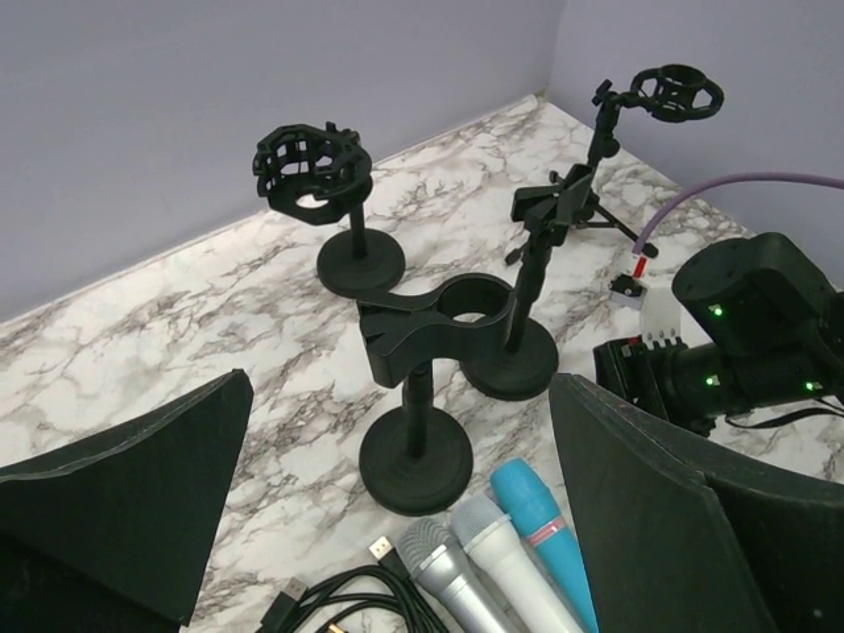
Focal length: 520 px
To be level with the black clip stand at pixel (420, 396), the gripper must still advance 0.120m.
